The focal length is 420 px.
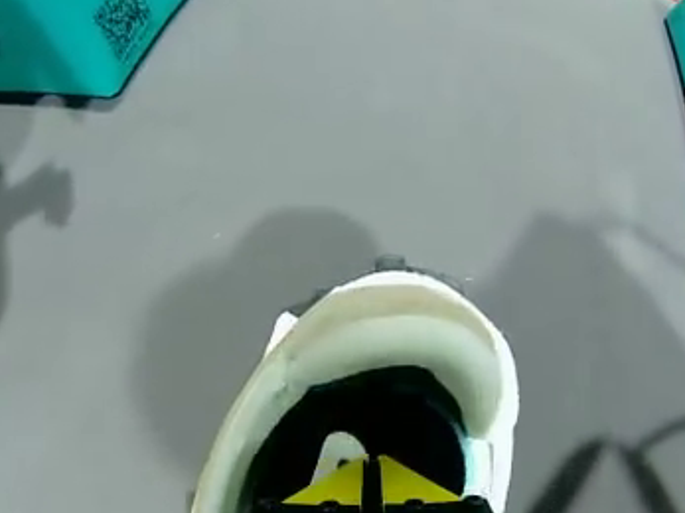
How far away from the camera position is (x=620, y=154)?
0.224 meters

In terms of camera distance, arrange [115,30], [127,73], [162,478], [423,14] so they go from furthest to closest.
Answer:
[423,14], [127,73], [115,30], [162,478]

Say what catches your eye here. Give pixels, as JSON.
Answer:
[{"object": "shoe", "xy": [383, 318]}]

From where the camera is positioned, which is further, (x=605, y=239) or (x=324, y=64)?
(x=324, y=64)

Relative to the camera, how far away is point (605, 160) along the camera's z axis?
221 mm

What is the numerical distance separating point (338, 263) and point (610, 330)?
151 millimetres

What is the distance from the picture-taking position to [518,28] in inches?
9.82

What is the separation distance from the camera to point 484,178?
0.695ft

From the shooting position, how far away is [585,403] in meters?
0.180

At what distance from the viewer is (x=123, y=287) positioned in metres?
0.189

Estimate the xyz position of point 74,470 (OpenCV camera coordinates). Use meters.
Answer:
(-0.141, 0.103, 0.161)

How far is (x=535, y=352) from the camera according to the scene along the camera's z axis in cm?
18.7

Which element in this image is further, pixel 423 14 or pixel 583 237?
pixel 423 14

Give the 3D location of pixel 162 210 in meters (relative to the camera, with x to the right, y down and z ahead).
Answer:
(-0.092, -0.026, 0.201)

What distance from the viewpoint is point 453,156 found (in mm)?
215

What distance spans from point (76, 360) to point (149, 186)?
9.8 centimetres

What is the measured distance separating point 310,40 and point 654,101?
256 mm

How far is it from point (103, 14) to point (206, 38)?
75 mm
